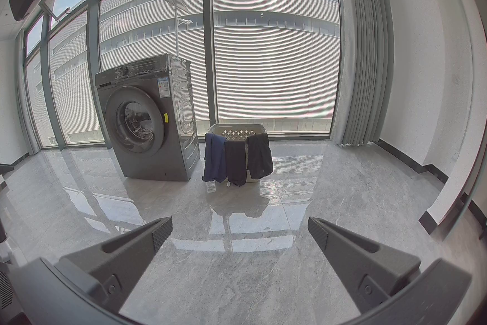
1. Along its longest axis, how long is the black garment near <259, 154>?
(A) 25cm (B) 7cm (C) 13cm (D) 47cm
(A) 25cm
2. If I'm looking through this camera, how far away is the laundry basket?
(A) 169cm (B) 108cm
(B) 108cm
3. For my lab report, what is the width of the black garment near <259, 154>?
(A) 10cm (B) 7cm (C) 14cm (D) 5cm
(C) 14cm
